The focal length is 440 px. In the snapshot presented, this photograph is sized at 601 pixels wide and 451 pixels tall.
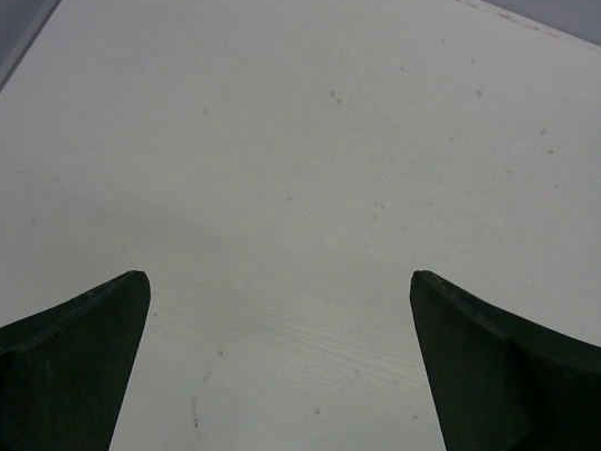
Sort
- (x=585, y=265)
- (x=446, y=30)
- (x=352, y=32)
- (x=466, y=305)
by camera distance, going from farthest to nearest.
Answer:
(x=446, y=30) → (x=352, y=32) → (x=585, y=265) → (x=466, y=305)

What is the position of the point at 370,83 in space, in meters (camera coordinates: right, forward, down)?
(0.076, 0.481, -0.156)

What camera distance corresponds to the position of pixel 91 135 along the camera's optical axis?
391 mm

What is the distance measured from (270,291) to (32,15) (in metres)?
0.378

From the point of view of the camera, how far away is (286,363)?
0.354 metres

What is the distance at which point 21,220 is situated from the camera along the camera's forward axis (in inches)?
13.83

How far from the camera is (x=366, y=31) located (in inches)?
20.02

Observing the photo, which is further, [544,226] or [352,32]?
[352,32]

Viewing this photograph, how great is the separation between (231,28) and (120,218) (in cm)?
24.3

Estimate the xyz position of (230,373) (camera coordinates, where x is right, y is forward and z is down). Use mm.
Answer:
(-55, 342, 117)

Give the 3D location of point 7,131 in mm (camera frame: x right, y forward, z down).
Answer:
(-258, 377, -83)

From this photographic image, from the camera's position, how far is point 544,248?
0.450 m

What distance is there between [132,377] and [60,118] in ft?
0.787

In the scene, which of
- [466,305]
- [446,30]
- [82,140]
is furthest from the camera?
[446,30]

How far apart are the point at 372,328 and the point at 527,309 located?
0.162 meters

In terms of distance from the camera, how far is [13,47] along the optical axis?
1.380ft

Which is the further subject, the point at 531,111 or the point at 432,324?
the point at 531,111

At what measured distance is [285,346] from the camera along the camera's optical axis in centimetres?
35.9

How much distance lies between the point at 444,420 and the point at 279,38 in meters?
0.447

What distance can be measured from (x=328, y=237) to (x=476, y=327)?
30.6cm

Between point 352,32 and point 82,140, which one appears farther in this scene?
point 352,32

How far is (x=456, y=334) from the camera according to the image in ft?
0.358

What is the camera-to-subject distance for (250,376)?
345 millimetres
